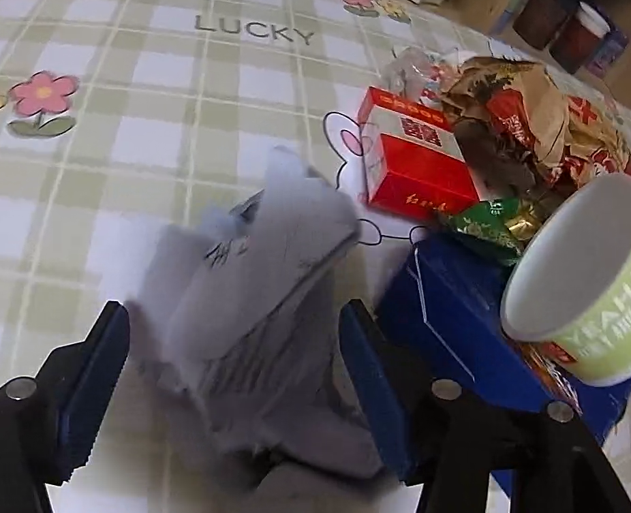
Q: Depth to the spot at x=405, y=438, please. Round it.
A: 3 inches.
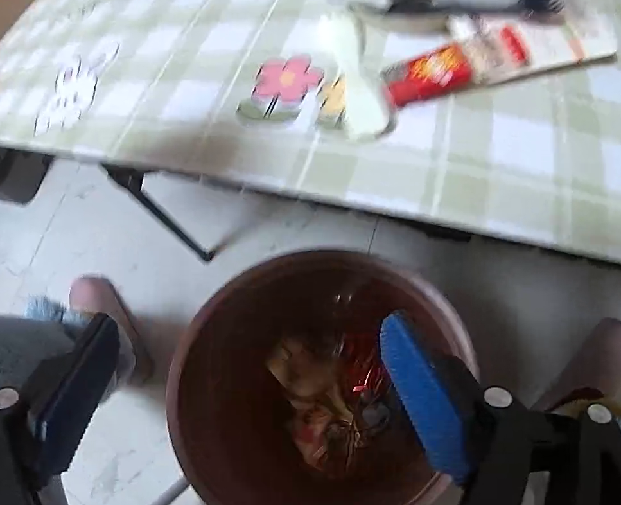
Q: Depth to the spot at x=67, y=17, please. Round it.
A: 13 inches.
